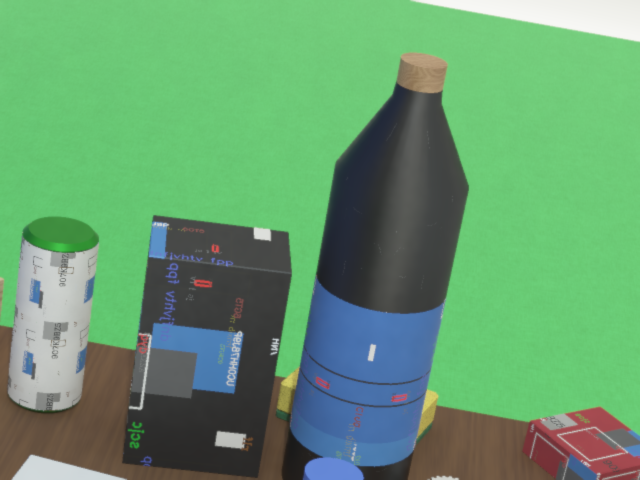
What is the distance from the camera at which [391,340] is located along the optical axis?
106.7 centimetres

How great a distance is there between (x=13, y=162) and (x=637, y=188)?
1.558 m

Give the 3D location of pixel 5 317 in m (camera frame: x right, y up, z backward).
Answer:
(-0.571, -0.141, -3.006)

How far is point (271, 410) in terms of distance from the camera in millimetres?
1234

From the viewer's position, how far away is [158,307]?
42.79 inches

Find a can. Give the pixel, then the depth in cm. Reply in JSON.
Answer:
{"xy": [52, 314], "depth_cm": 114.2}

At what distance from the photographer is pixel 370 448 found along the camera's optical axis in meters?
1.100

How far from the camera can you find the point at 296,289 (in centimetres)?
330.8

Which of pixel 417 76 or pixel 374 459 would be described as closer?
pixel 417 76

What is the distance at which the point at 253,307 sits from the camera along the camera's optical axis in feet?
3.577

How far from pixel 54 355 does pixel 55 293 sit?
0.049 meters

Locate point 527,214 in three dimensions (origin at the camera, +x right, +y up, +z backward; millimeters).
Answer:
(486, 60, -3879)

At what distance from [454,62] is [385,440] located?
152.49 inches

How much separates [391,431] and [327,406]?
1.82 inches

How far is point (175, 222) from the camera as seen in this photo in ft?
3.694

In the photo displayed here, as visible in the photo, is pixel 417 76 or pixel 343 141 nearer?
pixel 417 76

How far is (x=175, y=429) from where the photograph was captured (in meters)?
1.125

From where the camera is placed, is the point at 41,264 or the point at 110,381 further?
the point at 110,381
